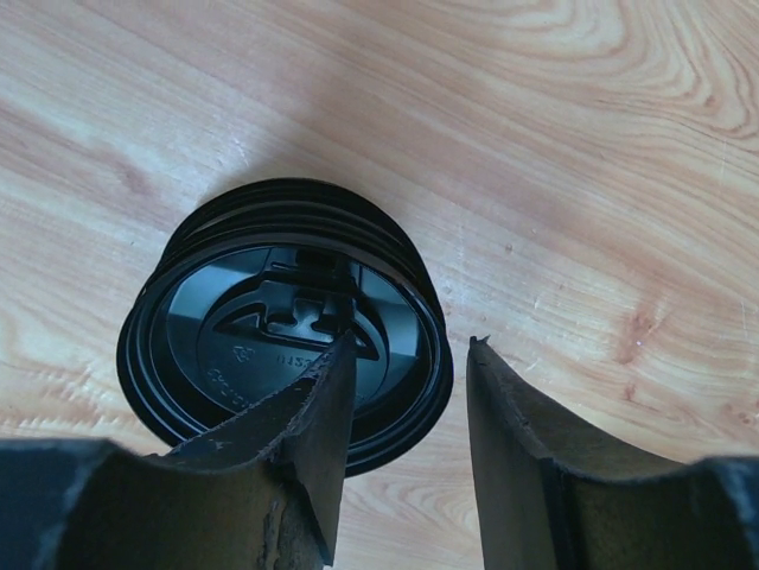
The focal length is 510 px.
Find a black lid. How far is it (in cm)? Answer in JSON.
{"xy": [289, 267], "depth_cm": 13.4}
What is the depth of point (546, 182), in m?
0.196
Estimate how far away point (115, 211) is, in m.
0.171
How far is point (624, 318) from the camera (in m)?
0.226
